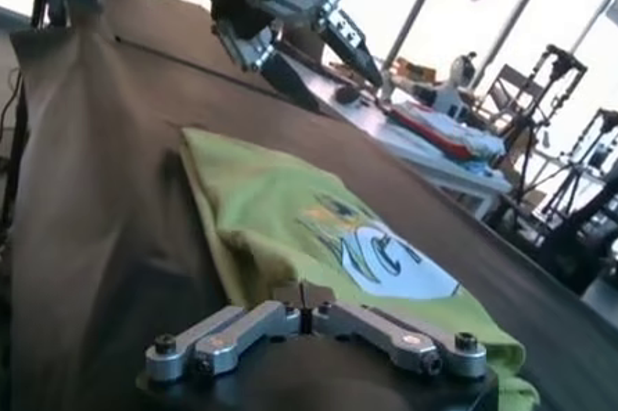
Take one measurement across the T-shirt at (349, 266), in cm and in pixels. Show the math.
Physical size ≈ 24.0 cm
Endpoints: (195, 199), (516, 340)
Apparent size = √((516 - 195)² + (340 - 199)²) = 351 px
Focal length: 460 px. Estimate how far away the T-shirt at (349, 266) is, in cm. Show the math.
Distance from the camera = focal length × physical size / apparent size = 460 × 24.0 / 351 = 31.5 cm
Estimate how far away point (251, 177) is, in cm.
36.8
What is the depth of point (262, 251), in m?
0.269
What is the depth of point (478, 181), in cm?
121.2
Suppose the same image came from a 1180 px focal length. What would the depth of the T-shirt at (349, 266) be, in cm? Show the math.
Distance from the camera = focal length × physical size / apparent size = 1180 × 24.0 / 351 = 80.7 cm
